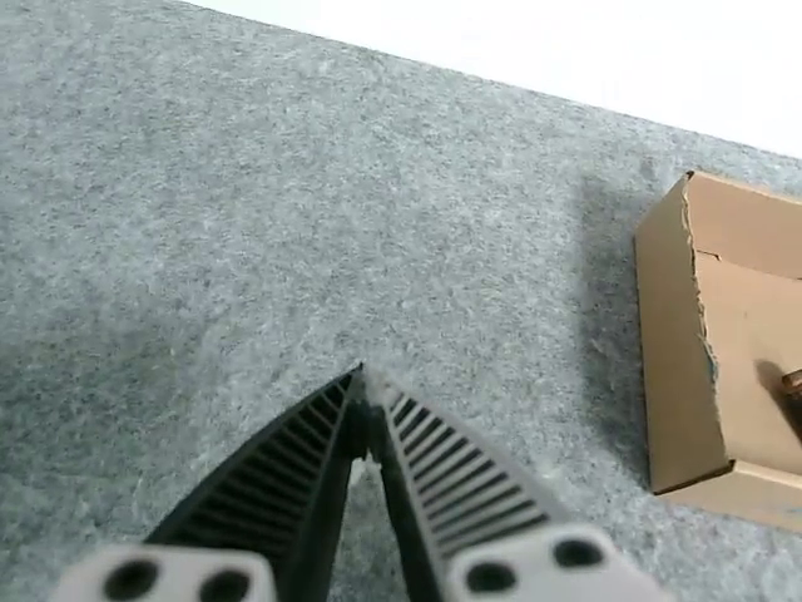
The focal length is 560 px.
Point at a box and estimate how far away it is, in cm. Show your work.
Position in the image: (682, 364)
Opposite edges: (718, 177), (718, 511)
Size in the image = 511 - 177 = 334 px
Physical size ≈ 15.5 cm
Distance from the camera = focal length * physical size / size in the image = 560 * 15.5 / 334 = 26.0 cm
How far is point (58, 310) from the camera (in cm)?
23.4
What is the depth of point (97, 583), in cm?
7.0
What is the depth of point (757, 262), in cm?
31.8
